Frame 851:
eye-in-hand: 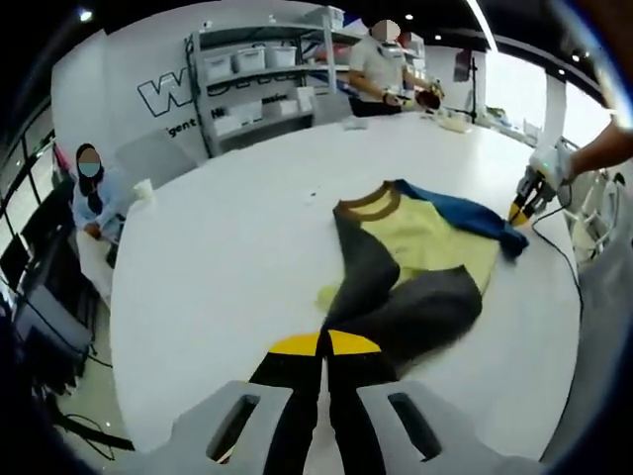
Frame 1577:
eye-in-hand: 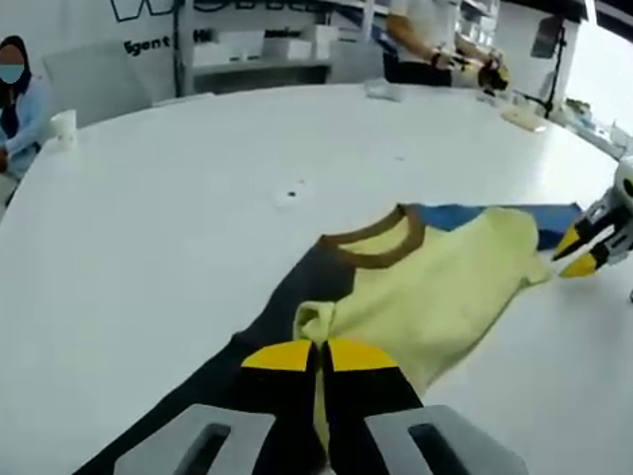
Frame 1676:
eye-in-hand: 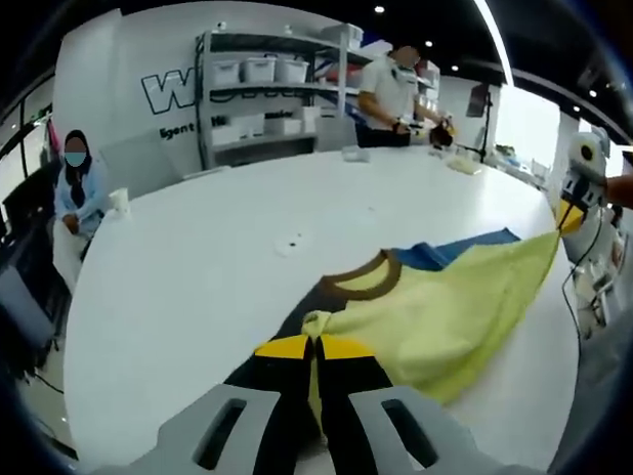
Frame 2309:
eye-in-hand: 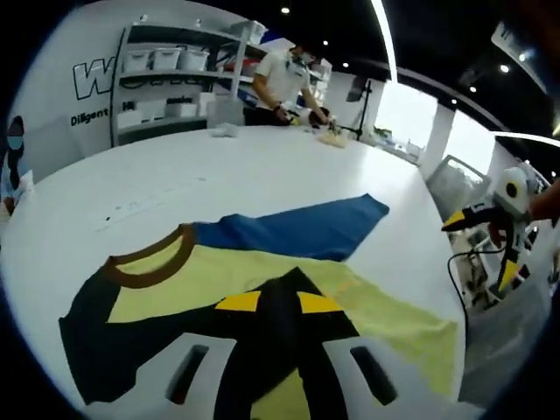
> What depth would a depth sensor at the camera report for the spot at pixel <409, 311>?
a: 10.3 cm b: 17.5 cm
b: 17.5 cm
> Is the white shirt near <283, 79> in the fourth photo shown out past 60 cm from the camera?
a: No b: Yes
b: Yes
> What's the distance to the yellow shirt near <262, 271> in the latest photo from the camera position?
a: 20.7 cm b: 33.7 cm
a: 20.7 cm
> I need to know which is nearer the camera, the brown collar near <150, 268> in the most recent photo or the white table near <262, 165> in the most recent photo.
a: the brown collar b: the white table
a: the brown collar
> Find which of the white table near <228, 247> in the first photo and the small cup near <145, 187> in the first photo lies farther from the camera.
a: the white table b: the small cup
b: the small cup
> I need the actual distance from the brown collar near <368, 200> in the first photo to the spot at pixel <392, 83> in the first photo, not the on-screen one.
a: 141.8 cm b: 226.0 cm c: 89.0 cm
a: 141.8 cm
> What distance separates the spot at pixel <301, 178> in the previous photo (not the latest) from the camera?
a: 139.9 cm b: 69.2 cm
b: 69.2 cm
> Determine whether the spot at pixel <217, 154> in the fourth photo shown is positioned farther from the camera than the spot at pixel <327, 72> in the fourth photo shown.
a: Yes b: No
b: No
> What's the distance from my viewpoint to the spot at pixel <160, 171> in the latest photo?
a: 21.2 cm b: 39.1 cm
b: 39.1 cm
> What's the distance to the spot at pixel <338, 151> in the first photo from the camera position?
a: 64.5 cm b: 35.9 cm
a: 64.5 cm
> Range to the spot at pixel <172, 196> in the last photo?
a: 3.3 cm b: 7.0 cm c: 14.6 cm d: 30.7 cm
d: 30.7 cm
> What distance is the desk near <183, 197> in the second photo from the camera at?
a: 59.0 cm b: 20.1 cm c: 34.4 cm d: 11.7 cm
c: 34.4 cm
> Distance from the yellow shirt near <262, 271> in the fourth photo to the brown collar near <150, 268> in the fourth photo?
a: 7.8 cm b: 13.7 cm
b: 13.7 cm
